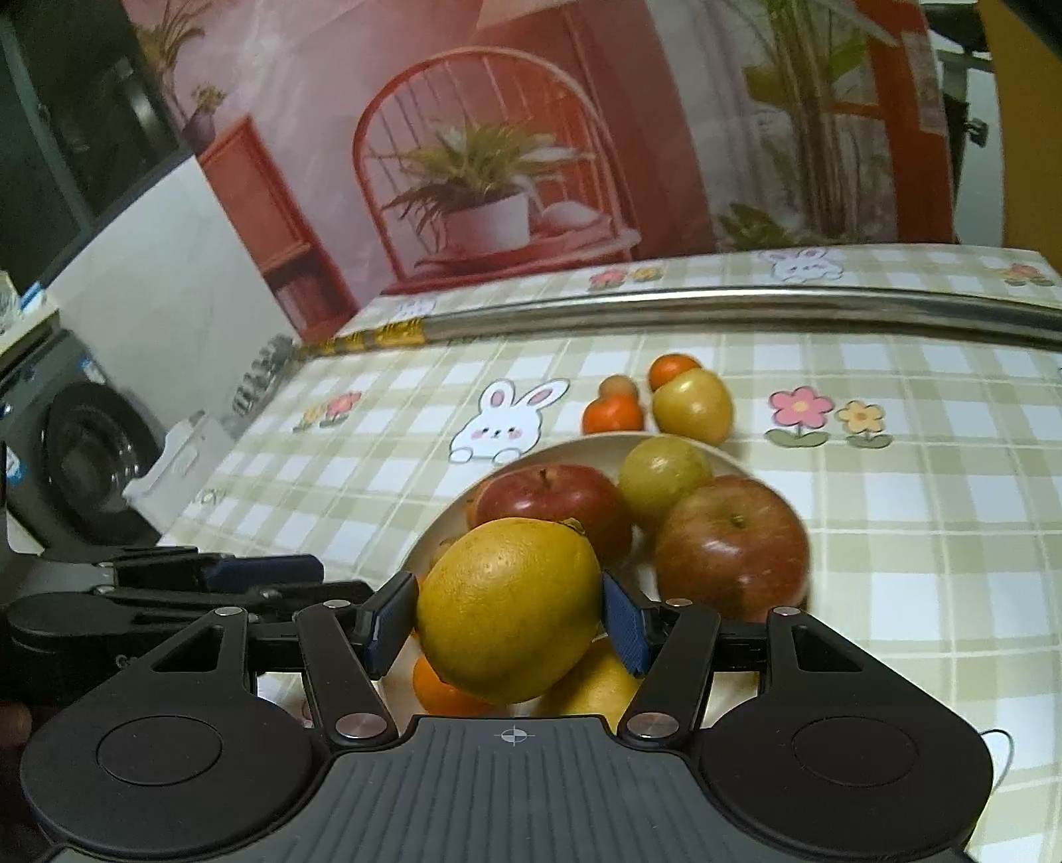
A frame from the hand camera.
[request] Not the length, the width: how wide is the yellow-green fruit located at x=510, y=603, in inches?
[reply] 1.9 inches
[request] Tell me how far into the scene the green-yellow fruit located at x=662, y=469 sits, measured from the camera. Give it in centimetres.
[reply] 21.7 centimetres
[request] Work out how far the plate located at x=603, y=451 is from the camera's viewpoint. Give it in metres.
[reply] 0.271 metres
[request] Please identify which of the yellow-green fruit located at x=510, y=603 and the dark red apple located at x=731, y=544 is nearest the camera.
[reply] the yellow-green fruit
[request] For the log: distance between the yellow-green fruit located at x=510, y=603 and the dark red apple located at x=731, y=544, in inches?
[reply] 3.4 inches
